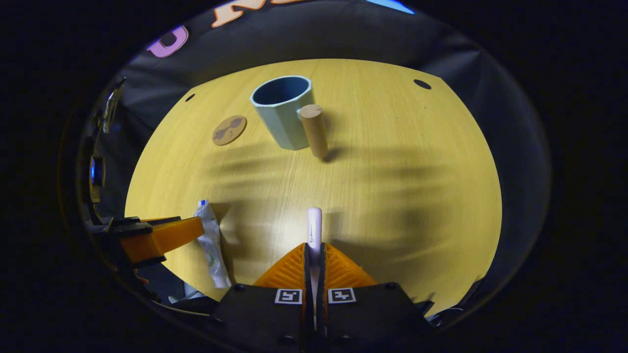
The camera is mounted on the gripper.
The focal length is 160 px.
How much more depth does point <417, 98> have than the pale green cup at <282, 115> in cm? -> 9.2
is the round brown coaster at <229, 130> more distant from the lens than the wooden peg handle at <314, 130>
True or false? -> true
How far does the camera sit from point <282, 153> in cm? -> 23.2
